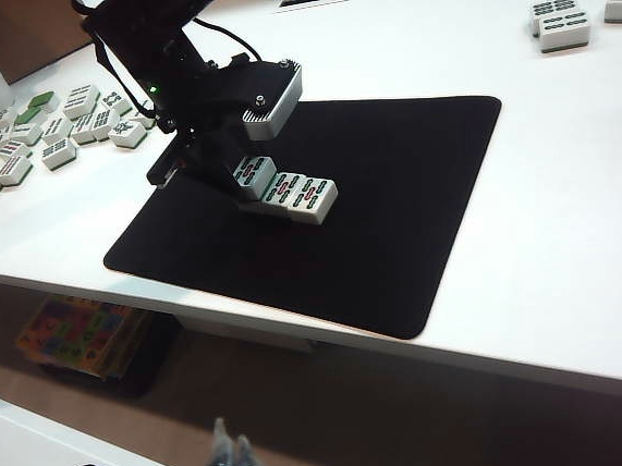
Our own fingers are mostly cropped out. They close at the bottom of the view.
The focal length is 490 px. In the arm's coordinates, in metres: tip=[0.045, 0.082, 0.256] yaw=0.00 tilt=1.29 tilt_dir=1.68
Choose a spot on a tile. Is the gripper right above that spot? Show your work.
Tile: pixel (253, 174)
Spot straight below the gripper: below the picture
Gap right in the picture ≈ -0.097 m
Gap up in the picture ≈ 0.350 m
Picture right, in the arm's axes = (cos(yaw), sin(yaw)) = (cos(0.00), sin(0.00)) = (1.000, 0.000)
Picture up, in the arm's axes = (-sin(yaw), cos(yaw)) = (0.000, 1.000)
Move = gap right · picture right + gap up · picture up = -0.097 · (1.000, 0.000) + 0.350 · (0.000, 1.000) = (-0.097, 0.350) m
Goal = tip + move = (0.045, 0.082) + (-0.097, 0.350) = (-0.052, 0.432) m
Distance to move = √((-0.097)² + 0.350²) = 0.363 m
Lined up (within 0.02 m)? 0.363 ≥ 0.02, so no
